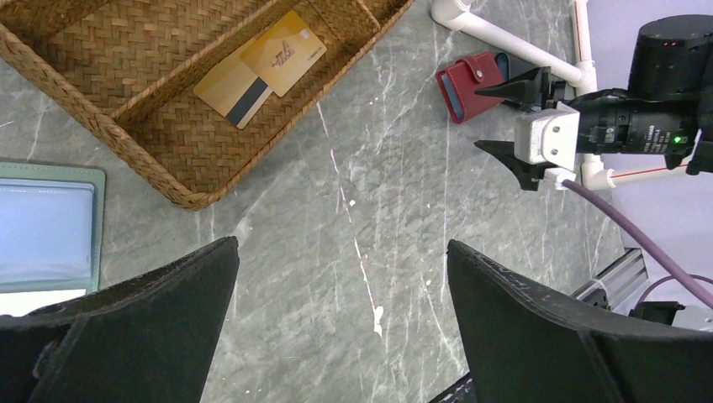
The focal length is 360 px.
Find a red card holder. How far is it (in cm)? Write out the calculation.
Pixel: (471, 75)
Edges: (459, 59), (483, 111)
Size in the image = √((483 − 459)² + (111 − 59)²) = 57 px
Physical size ≈ 7.7 cm
Depth = focal length × physical size / size in the image = 360 × 7.7 / 57 = 48.6 cm
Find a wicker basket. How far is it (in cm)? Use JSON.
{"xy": [117, 56], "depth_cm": 29.5}
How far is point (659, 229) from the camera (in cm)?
71.5
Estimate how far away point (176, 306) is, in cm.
10.0
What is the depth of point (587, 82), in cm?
65.4
